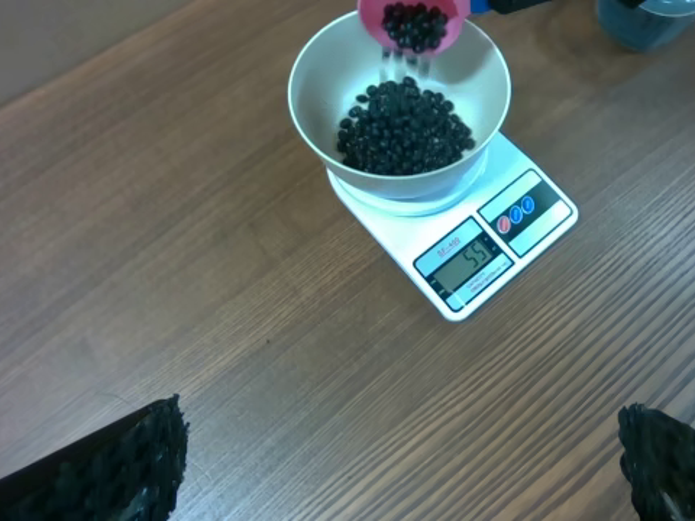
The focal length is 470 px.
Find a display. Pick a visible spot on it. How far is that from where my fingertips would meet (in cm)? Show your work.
Where the fingertips would meet: pixel (409, 427), depth ≈ 9.5 cm
Display: pixel (475, 255), depth ≈ 39.2 cm
Forward = object depth - fingertip depth = 39.2 - 9.5 = 29.7 cm
Right of the fingertips ≈ 5.2 cm
Down from the fingertips ≈ -3.9 cm
Total distance = √(forward² + right² + down²) = √(29.7² + 5.2² + (-3.9)²) = 30.4 cm
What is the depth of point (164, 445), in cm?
8.8
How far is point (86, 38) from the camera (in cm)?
50.8
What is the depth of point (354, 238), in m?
0.421
